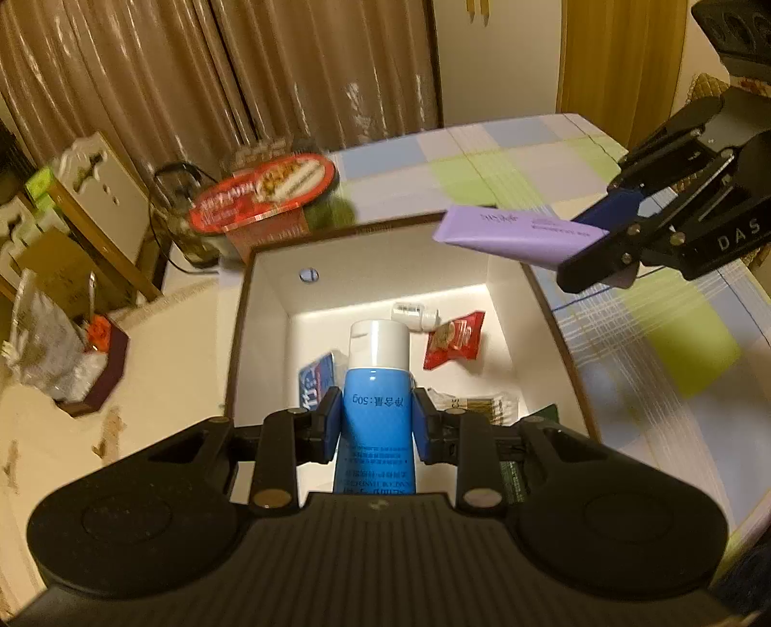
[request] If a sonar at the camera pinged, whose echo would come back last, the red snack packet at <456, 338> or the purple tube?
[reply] the red snack packet
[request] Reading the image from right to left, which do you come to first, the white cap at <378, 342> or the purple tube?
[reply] the purple tube
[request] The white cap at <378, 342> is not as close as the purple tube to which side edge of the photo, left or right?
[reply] right
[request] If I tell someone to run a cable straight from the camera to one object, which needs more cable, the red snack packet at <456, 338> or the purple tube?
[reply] the red snack packet
